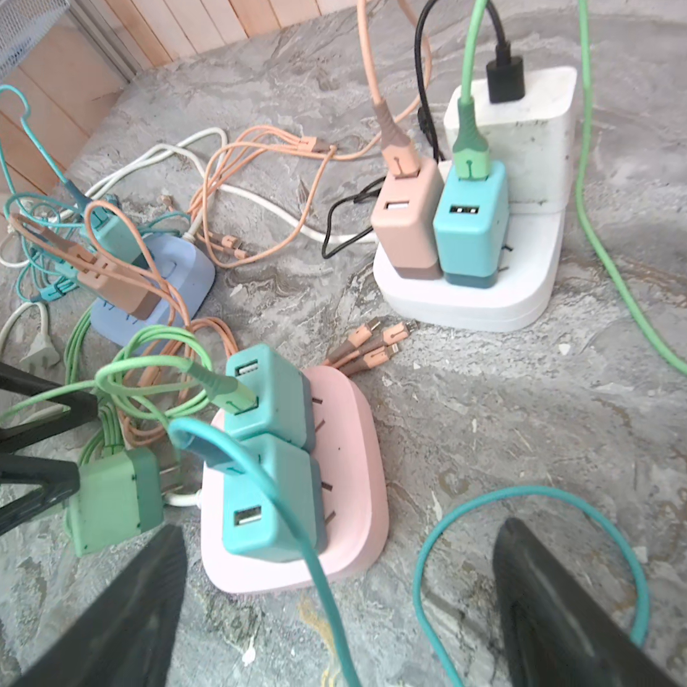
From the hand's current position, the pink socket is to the right.
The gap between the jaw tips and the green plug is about 7.5 in.
